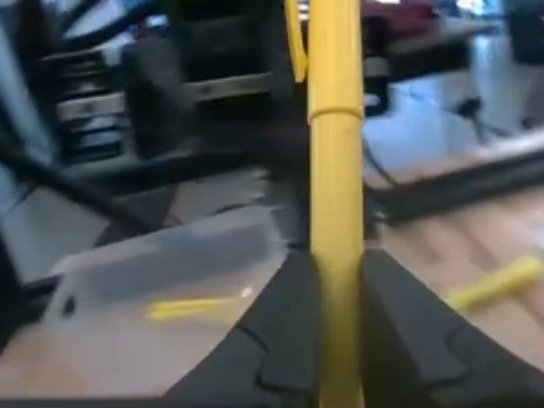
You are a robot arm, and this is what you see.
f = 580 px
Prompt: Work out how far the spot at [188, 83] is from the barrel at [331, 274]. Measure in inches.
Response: 8.6 inches

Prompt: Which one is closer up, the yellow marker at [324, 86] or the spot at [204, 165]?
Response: The yellow marker at [324, 86]

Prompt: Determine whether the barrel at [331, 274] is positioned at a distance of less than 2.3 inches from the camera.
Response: No

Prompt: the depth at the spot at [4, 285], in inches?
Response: 24.2 inches

